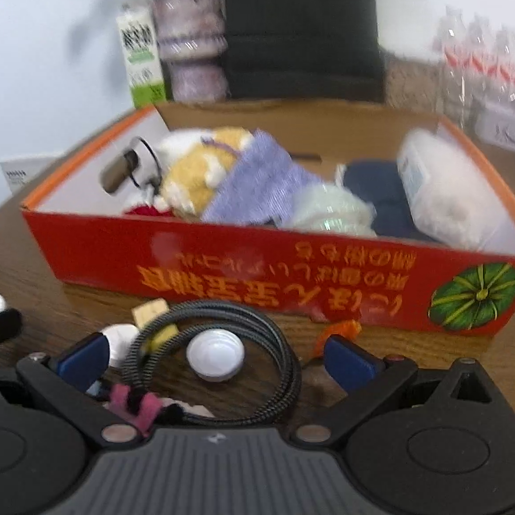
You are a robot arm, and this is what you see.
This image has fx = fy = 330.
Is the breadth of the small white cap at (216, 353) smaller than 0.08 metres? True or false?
True.
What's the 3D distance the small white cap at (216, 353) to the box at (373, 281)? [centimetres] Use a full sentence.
The actual distance between the small white cap at (216, 353) and the box at (373, 281) is close to 9.0 centimetres.
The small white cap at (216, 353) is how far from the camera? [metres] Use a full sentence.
The small white cap at (216, 353) has a depth from the camera of 0.172 metres.
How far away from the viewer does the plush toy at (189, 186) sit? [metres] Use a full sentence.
Seen from the camera, the plush toy at (189, 186) lies at a depth of 0.244 metres.
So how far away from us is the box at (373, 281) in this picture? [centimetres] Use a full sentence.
The camera sees the box at (373, 281) at a depth of 15.2 centimetres.
